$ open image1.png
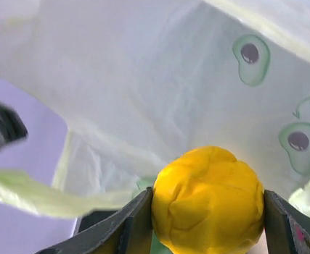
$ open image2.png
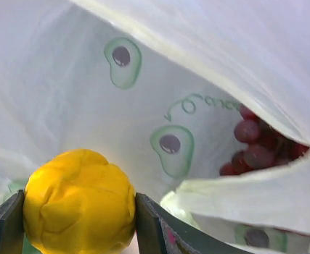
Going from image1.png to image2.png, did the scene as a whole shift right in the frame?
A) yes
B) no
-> B
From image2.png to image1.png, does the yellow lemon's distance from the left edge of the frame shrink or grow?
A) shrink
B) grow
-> B
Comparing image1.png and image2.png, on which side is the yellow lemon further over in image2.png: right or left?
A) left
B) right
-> A
